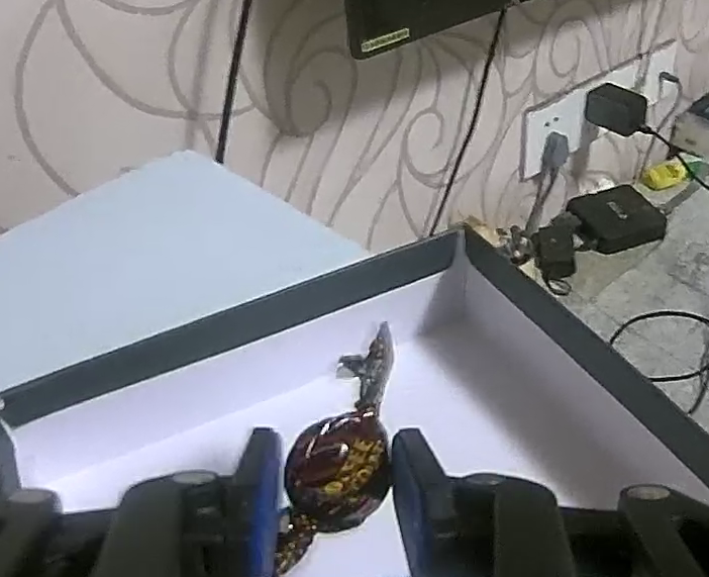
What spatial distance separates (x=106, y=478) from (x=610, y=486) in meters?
0.16

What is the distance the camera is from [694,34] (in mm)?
970

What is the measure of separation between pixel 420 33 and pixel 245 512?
47.6 cm

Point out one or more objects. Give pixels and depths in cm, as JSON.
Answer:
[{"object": "box lid", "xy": [583, 341], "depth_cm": 21.5}, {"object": "brown wrapped candy", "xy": [335, 472], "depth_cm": 14.1}]

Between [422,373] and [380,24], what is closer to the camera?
[422,373]

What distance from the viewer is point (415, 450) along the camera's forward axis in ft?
0.44

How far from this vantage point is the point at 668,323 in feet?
2.55

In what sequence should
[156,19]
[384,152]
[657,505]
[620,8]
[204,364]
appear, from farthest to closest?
1. [620,8]
2. [384,152]
3. [156,19]
4. [204,364]
5. [657,505]

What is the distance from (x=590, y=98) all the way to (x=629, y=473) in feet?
2.36

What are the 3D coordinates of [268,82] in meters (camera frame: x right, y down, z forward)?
(-0.066, -0.159, 0.562)

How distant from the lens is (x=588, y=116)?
85.5 cm

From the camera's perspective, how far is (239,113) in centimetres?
55.9

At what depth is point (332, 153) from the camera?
0.64 meters

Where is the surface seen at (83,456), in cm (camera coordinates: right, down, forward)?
(-8.7, 5.4, 22.6)

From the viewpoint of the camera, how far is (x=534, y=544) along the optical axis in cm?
8.6

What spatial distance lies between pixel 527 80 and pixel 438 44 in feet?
0.49

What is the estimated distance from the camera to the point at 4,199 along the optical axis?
464 mm

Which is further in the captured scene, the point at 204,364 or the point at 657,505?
the point at 204,364
